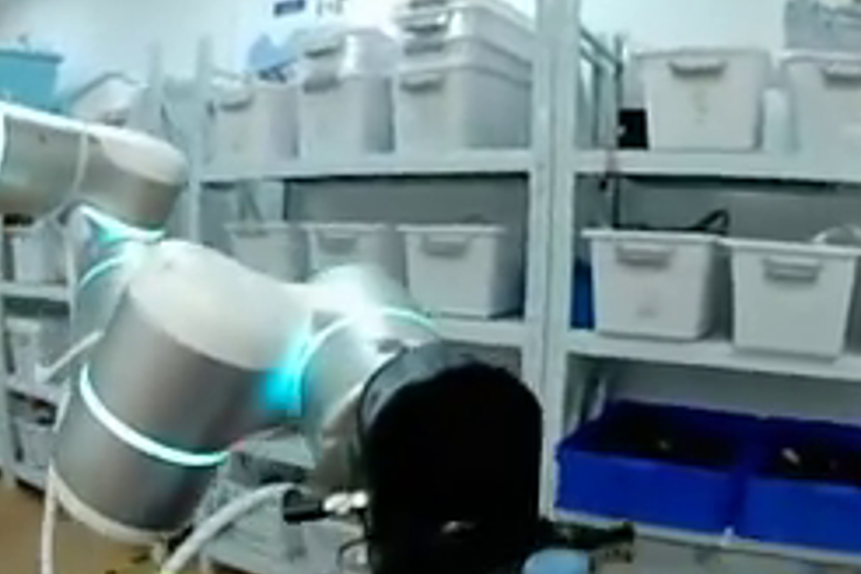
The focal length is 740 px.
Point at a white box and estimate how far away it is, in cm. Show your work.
Pixel: (656, 274)
Edge pixels: (596, 285), (715, 285)
Size in the image = 715 − 596 = 119 px
Real size ≈ 26.2 cm
Distance from the camera = focal length × real size / size in the image = 740 × 26.2 / 119 = 162.9 cm
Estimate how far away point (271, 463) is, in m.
2.605
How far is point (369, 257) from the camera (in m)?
1.989
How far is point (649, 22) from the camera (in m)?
2.044
